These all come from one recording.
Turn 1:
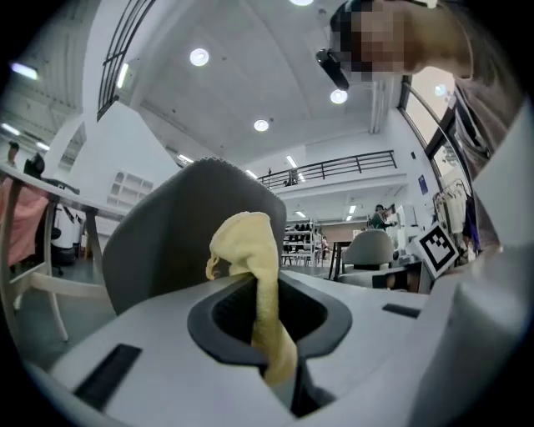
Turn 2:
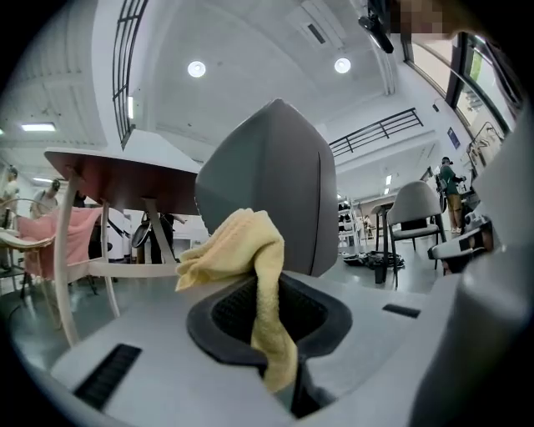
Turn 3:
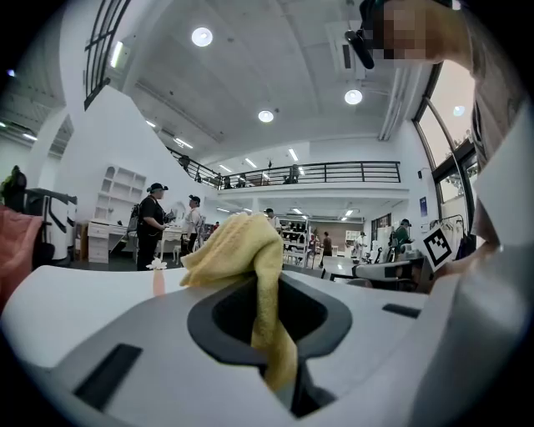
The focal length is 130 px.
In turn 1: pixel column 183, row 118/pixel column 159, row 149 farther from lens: Pixel column 183, row 118.
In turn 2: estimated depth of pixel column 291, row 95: 4.1 m.
